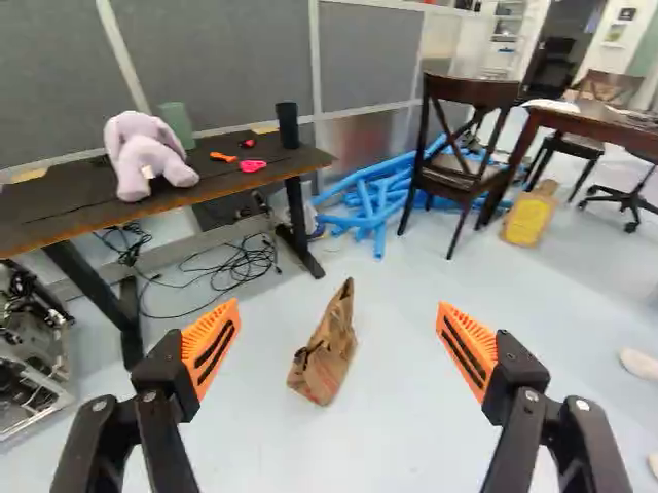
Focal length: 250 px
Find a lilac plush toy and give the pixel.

(x=144, y=158)

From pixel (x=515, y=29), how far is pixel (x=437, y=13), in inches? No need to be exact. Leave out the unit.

236

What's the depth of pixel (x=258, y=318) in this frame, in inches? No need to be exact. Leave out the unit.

46

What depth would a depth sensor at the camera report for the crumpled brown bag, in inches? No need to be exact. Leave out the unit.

31

